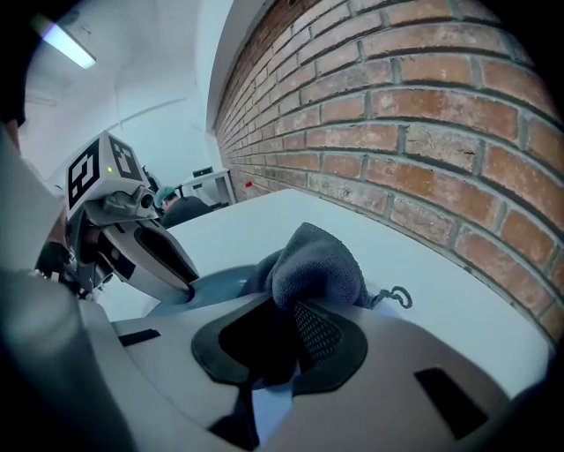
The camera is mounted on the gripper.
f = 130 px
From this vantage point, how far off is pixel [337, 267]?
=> Around 3.7 in.
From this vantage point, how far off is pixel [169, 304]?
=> Around 4.0 in.
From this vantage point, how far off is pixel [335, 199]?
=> Around 12.7 in.
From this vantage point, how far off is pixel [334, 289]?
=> Around 3.6 in.
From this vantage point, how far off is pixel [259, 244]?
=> Around 9.5 in.
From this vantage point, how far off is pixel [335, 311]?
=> Around 2.7 in.
